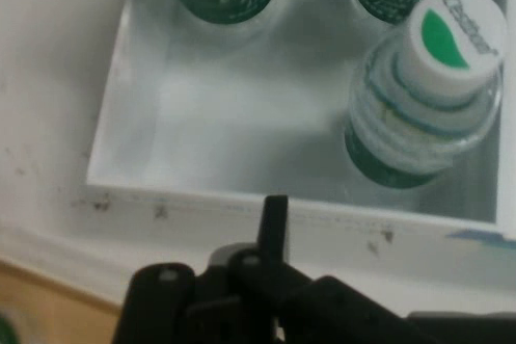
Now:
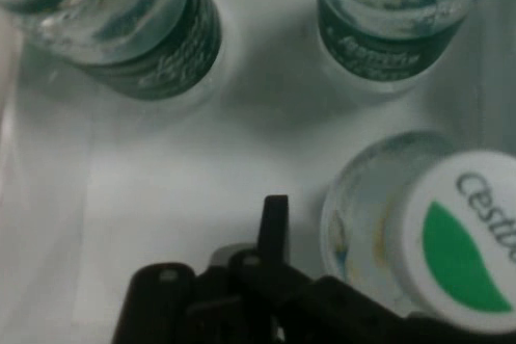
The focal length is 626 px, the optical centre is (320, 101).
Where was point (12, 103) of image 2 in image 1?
[129, 4]
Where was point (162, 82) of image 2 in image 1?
[235, 4]
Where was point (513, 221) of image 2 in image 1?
[473, 22]
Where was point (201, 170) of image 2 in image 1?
[251, 89]
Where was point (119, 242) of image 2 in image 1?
[183, 138]
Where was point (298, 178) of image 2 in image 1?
[326, 101]
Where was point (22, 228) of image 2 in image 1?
[124, 98]
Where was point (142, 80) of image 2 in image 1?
out of view
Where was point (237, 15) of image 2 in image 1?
out of view
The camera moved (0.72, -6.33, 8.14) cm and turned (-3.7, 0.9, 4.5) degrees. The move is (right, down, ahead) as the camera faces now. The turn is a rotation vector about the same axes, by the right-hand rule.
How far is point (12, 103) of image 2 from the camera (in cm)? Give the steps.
In image 1: (129, 4)
Lens distortion: small
With the camera's turn undone = (129, 4) rotated by (3.7, -0.9, -4.5) degrees = (107, -22)
Parallax in y = -22 - 103 = -125 px
Pixels from centre = -22 - 101 = -123 px
Depth = (focal length * move down - pixels from centre * move ahead) / parallax = (626 * (-6.33) - (-123) * 8.14) / (-125) = (-3962.58 - (-1001.22)) / (-125) = -2961.36 / (-125) = 23.7 cm
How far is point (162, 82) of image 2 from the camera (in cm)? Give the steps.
In image 1: (235, 4)
Lens distortion: small
With the camera's turn undone = (235, 4) rotated by (3.7, -0.9, -4.5) degrees = (215, -31)
Parallax in y = -31 - 82 = -113 px
Pixels from centre = -31 - 101 = -132 px
Depth = (focal length * move down - pixels from centre * move ahead) / parallax = (626 * (-6.33) - (-132) * 8.14) / (-113) = (-3962.58 - (-1074.48)) / (-113) = -2888.1 / (-113) = 25.6 cm
